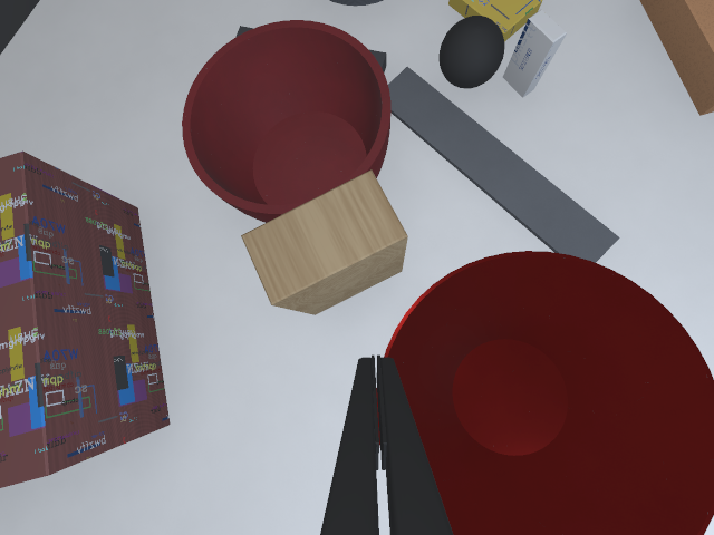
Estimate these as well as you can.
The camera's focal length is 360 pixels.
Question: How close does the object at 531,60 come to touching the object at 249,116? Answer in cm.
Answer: 9.6 cm.

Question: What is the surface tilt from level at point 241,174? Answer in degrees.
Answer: 70°.

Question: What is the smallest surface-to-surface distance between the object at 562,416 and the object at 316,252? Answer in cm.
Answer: 2.2 cm.

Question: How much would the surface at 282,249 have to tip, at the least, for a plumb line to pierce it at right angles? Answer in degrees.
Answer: 0°.

